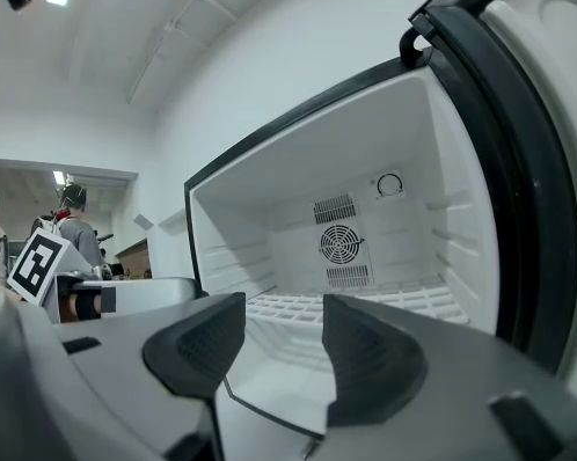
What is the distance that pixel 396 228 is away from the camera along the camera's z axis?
307mm

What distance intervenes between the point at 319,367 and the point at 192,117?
6.124 feet

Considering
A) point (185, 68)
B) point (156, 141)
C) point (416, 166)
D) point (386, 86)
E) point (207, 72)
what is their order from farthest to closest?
point (156, 141) → point (185, 68) → point (207, 72) → point (416, 166) → point (386, 86)

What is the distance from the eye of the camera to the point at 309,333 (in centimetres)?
42.2

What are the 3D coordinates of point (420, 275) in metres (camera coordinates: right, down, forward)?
(0.247, 0.088, 0.289)

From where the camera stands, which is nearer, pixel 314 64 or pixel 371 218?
pixel 371 218

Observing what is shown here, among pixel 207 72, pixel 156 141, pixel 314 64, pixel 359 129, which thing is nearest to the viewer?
pixel 359 129

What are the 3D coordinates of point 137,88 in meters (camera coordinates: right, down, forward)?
(-1.941, -1.787, 1.355)

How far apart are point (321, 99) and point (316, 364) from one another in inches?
18.66

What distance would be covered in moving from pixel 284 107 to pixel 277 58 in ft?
1.29

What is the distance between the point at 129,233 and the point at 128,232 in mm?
91

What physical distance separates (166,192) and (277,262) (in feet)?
5.79

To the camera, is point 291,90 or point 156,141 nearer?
point 291,90

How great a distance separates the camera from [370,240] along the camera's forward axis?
33.6 cm

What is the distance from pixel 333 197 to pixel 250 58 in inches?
51.10

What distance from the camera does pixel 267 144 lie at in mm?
193

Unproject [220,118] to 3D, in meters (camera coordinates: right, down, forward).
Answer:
(-0.487, -0.804, 1.059)

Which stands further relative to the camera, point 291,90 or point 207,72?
point 207,72

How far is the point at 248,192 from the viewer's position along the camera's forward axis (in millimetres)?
342

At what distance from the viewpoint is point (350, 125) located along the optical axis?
170 mm

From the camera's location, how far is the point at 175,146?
145.4 cm

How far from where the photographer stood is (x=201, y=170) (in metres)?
0.27

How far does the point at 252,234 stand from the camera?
407mm
